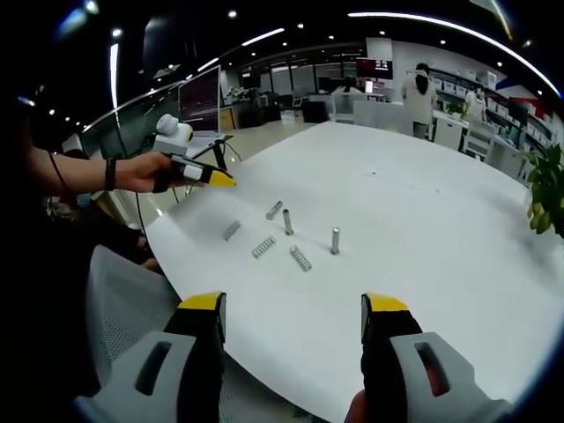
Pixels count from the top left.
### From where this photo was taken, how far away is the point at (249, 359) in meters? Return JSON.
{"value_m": 0.200}

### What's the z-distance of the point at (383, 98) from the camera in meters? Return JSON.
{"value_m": 2.439}

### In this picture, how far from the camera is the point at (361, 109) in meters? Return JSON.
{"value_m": 1.079}

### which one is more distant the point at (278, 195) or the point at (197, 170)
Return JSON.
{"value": "point at (278, 195)"}

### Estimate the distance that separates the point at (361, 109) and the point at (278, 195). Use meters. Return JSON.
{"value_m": 1.045}

